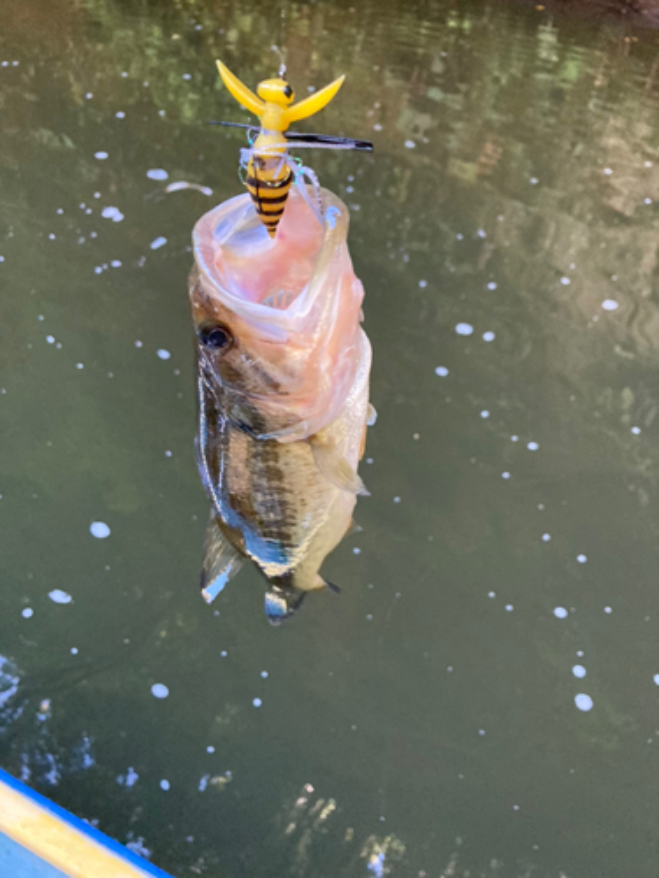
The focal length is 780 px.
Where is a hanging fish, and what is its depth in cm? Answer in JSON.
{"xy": [280, 392], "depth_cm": 34.2}
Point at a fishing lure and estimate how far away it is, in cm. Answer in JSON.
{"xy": [278, 139], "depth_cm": 24.0}
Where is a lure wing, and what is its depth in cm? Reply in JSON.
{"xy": [313, 102], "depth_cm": 23.2}
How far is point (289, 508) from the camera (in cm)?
39.4
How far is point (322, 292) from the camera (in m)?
0.308
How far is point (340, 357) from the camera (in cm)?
33.5
